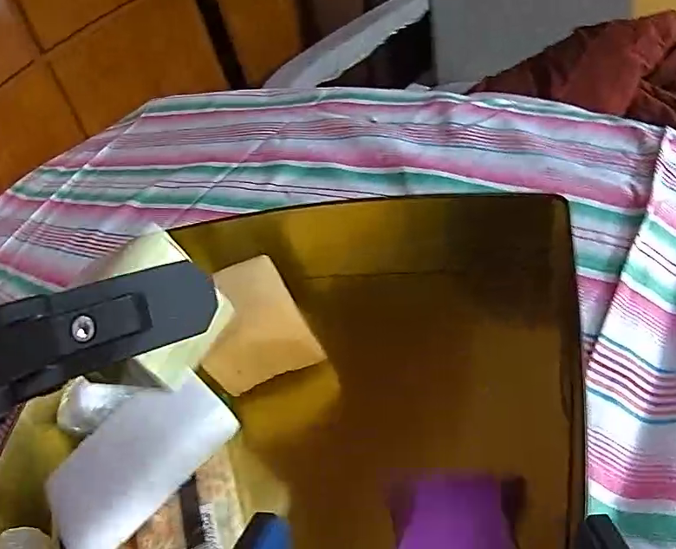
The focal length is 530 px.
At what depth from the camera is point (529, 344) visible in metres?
0.24

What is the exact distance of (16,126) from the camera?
0.80 m

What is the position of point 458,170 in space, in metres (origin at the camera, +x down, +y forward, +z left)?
(-0.075, 0.364, -0.081)

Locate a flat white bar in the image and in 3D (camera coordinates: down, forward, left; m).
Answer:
(142,460), at (0.073, 0.204, 0.085)

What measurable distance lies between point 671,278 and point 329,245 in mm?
191

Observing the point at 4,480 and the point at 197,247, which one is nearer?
the point at 4,480

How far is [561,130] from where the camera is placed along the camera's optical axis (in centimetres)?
37.5

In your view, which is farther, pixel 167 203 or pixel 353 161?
pixel 167 203

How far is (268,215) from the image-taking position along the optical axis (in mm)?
300

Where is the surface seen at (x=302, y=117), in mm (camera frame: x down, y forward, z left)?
(-157, 519, 38)

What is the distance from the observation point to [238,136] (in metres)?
0.54

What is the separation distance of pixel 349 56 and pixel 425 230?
1.907 feet

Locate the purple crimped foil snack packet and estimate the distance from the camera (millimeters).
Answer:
(454, 542), 180 millimeters

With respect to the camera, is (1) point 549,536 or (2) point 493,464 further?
(2) point 493,464

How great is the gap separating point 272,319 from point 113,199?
1.235ft

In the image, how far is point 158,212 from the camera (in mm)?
472

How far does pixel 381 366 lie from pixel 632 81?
0.39m

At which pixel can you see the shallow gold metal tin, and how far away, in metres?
(571, 382), 0.163 metres

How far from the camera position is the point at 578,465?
139mm

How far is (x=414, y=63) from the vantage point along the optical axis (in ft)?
3.29
